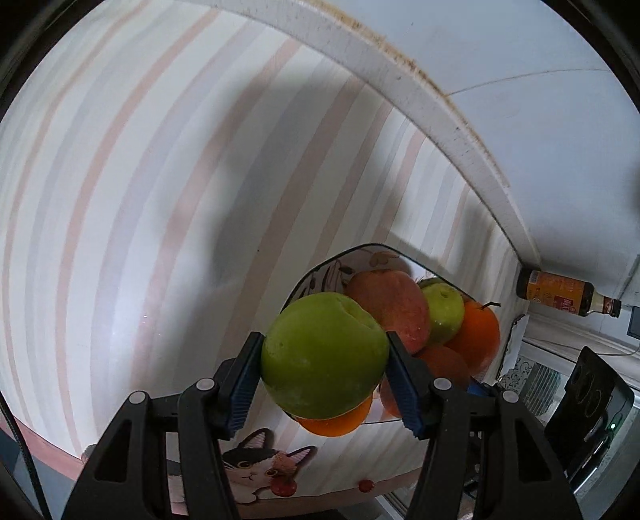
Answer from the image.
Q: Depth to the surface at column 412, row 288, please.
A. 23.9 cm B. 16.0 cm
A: B
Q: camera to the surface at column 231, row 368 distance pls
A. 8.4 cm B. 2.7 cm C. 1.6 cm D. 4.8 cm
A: A
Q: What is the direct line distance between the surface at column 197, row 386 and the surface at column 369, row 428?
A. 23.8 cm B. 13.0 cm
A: A
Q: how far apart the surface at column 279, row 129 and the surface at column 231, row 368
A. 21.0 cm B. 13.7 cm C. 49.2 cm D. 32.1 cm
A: B
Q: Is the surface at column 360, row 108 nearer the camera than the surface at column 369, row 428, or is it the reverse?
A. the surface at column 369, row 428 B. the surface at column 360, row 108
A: B
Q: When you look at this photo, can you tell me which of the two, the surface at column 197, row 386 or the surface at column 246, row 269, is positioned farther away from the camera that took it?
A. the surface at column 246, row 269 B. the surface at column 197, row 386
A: A
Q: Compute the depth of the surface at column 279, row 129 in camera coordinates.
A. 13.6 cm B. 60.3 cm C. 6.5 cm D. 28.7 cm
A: A
